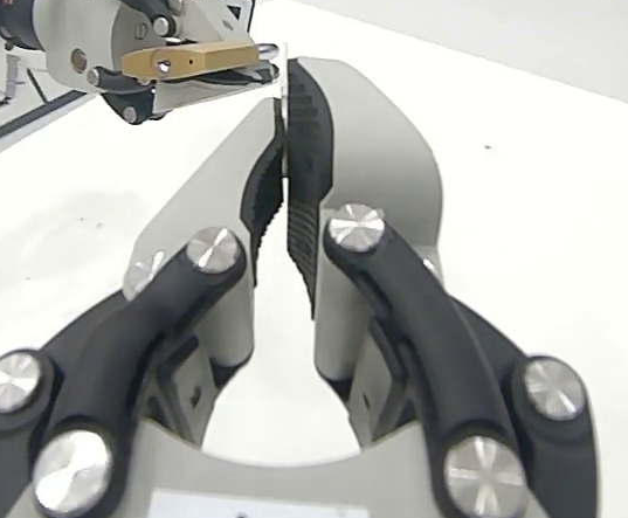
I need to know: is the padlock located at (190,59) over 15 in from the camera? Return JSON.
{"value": false}
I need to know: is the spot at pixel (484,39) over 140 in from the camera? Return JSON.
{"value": false}
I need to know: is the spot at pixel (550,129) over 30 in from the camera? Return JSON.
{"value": false}
